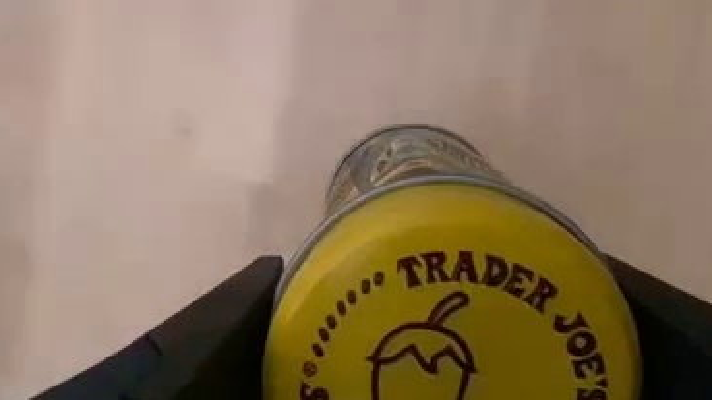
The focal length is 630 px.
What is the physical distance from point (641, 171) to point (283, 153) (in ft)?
0.46

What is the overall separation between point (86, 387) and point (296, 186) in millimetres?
187

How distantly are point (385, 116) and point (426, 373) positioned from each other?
6.99 inches

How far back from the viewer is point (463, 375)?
74 mm

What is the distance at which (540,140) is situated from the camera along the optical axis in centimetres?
24.1

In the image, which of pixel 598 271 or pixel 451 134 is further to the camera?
pixel 451 134

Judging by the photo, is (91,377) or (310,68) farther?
(310,68)

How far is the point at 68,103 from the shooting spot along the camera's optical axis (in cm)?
25.2

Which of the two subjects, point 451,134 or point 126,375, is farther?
point 451,134

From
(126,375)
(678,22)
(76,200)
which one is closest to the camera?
(126,375)

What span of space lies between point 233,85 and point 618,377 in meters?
0.20

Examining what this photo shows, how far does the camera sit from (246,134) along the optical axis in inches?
9.77

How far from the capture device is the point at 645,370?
81mm

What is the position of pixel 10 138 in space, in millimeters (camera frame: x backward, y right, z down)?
(-254, -139, -25)

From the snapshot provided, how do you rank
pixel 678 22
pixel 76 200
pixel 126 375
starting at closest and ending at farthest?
pixel 126 375
pixel 678 22
pixel 76 200

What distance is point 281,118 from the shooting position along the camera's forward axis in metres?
0.25

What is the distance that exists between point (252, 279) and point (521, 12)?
0.601 feet

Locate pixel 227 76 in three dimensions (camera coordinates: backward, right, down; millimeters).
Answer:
(-247, -50, -49)

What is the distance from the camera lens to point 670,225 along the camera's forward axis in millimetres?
241

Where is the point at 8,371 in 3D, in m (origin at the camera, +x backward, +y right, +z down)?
(-0.263, -0.144, 0.071)

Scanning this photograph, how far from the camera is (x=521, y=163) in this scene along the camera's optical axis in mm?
242

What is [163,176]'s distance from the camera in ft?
0.83

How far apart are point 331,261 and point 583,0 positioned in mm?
202
